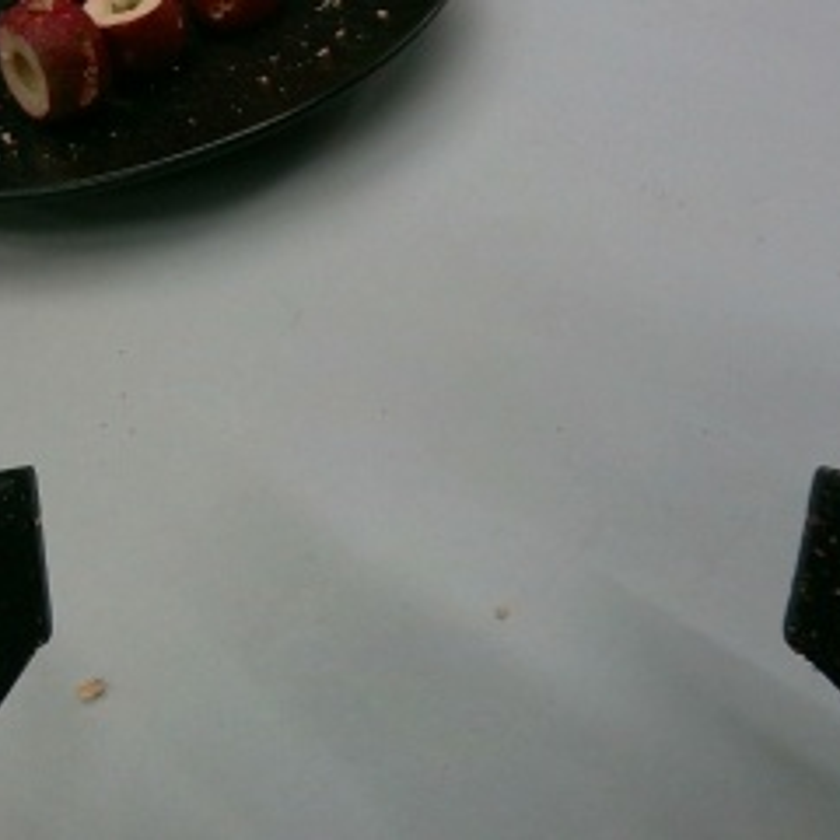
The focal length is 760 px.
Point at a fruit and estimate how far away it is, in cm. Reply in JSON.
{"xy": [50, 43], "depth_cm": 18.7}
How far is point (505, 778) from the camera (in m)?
0.109
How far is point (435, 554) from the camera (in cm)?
13.0
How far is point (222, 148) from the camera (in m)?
0.169
